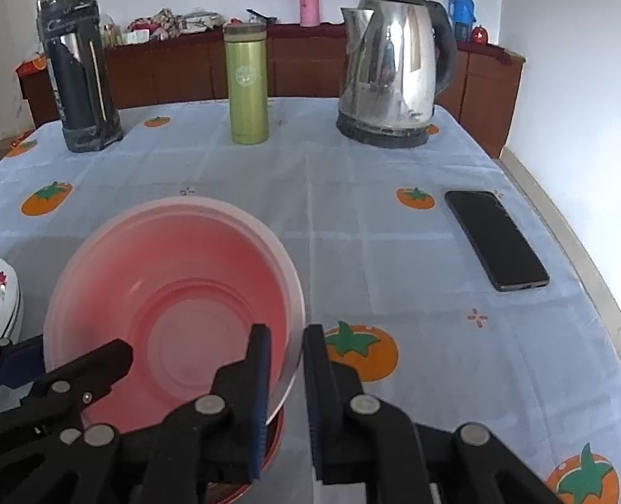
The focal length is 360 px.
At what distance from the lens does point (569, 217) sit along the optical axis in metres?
1.550

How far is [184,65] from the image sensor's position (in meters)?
1.932

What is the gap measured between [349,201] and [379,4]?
0.975ft

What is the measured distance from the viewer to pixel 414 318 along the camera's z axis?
29.0 centimetres

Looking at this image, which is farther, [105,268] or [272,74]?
[272,74]

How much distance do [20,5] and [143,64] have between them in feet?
5.114

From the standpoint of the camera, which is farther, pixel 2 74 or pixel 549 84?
pixel 2 74

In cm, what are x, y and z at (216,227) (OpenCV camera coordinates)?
(-4.2, -1.1, 15.8)

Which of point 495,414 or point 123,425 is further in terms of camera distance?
point 495,414

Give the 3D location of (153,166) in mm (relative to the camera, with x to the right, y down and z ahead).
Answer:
(-228, -126, 480)

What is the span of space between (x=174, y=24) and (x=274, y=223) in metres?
2.338

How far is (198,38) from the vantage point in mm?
1825

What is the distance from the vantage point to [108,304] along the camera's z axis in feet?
0.517

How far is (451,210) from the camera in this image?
40.8cm

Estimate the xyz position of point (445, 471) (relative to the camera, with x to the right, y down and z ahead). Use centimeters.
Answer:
(3.2, 5.0, 6.7)

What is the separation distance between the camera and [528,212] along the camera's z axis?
414 mm

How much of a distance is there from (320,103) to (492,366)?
58.8 centimetres

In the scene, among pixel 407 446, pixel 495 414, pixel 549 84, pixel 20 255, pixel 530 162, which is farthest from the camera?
pixel 530 162

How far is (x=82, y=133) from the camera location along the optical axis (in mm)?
507

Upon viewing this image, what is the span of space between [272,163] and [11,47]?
10.913ft

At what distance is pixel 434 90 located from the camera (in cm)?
50.9

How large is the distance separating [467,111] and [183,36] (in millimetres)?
1889

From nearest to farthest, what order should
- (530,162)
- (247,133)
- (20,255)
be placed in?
(20,255) < (247,133) < (530,162)
